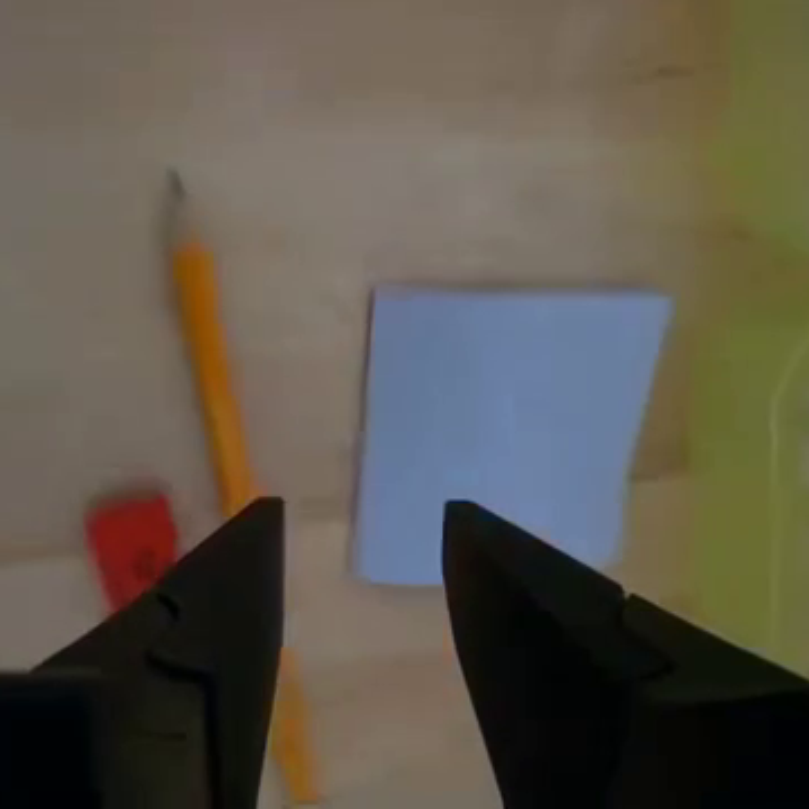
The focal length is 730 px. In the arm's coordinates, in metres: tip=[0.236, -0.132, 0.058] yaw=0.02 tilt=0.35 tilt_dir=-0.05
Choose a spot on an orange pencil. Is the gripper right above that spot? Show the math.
Orange pencil: at (221, 416)
Spot straight below the gripper: (252, 397)
Offset right in the image ~ -0.008 m
Offset up in the image ~ -0.003 m
Image right, in the arm's axes = (cos(yaw), sin(yaw)) = (cos(0.02), sin(0.02)) = (1.000, 0.020)
Image up, in the arm's axes = (-sin(yaw), cos(yaw)) = (-0.020, 1.000)
Move = offset right * image right + offset up * image up = -0.008 * (1.000, 0.020) + (-0.003) * (-0.020, 1.000) = (-0.008, -0.003) m
Target = tip + move = (0.236, -0.132) + (-0.008, -0.003) = (0.228, -0.135) m
Distance to move = sqrt((-0.008)**2 + (-0.003)**2) = 0.009 m
Lined up (within 0.02 m)? 0.009 < 0.02, so yes
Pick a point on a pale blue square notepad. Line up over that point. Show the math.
Pale blue square notepad: at (506, 423)
Spot straight below the gripper: (252, 397)
Offset right in the image ~ 0.066 m
Offset up in the image ~ -0.012 m
Image right, in the arm's axes = (cos(yaw), sin(yaw)) = (cos(0.02), sin(0.02)) = (1.000, 0.020)
Image up, in the arm's axes = (-sin(yaw), cos(yaw)) = (-0.020, 1.000)
Move = offset right * image right + offset up * image up = 0.066 * (1.000, 0.020) + (-0.012) * (-0.020, 1.000) = (0.066, -0.011) m
Target = tip + move = (0.236, -0.132) + (0.066, -0.011) = (0.302, -0.143) m
Distance to move = sqrt(0.066**2 + (-0.011)**2) = 0.067 m
Lined up before the move (within 0.02 m)? 0.067 >= 0.02, so no
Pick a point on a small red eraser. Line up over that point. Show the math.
Small red eraser: at (131, 551)
Spot straight below the gripper: (252, 397)
Offset right in the image ~ -0.031 m
Offset up in the image ~ -0.031 m
Image right, in the arm's axes = (cos(yaw), sin(yaw)) = (cos(0.02), sin(0.02)) = (1.000, 0.020)
Image up, in the arm's axes = (-sin(yaw), cos(yaw)) = (-0.020, 1.000)
Move = offset right * image right + offset up * image up = -0.031 * (1.000, 0.020) + (-0.031) * (-0.020, 1.000) = (-0.030, -0.032) m
Target = tip + move = (0.236, -0.132) + (-0.030, -0.032) = (0.206, -0.164) m
Distance to move = sqrt((-0.030)**2 + (-0.032)**2) = 0.044 m
Lined up before the move (within 0.02 m)? 0.044 >= 0.02, so no
